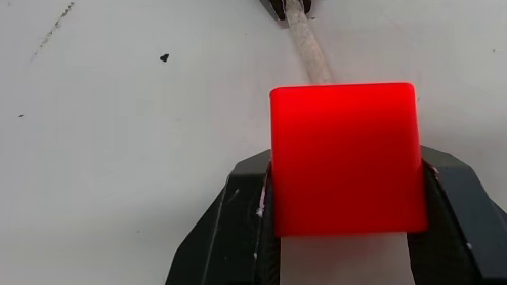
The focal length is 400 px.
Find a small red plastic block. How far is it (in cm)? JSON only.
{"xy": [346, 150], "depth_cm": 7.9}
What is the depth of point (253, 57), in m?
0.11
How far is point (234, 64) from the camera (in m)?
0.11
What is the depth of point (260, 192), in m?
0.07
